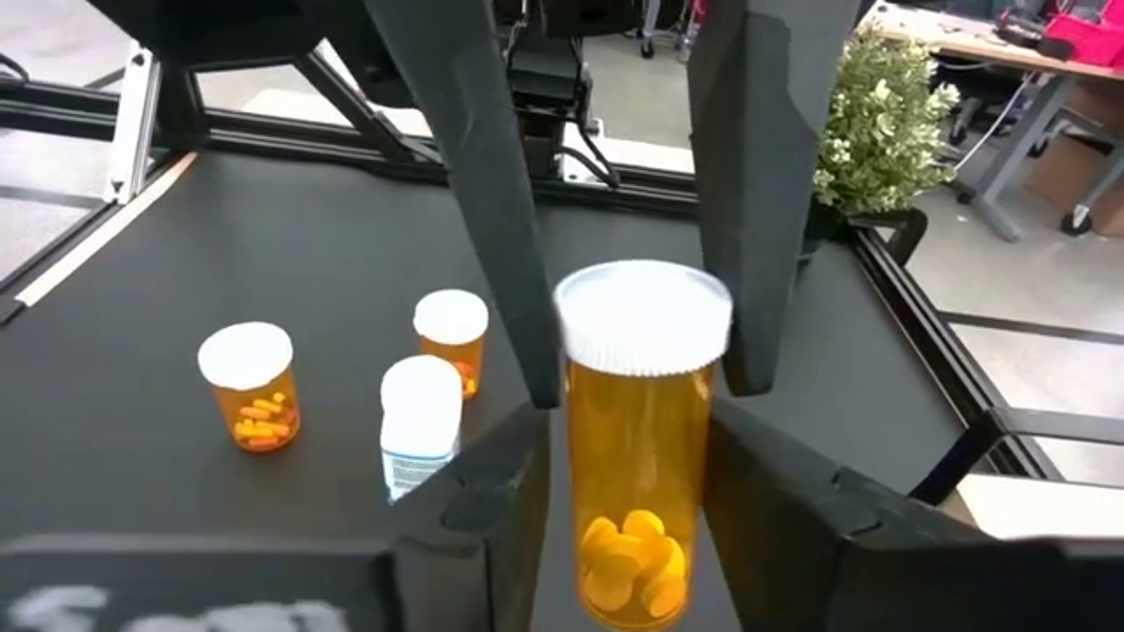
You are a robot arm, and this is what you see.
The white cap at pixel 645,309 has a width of 24mm.
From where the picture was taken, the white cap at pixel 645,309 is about 82mm away.
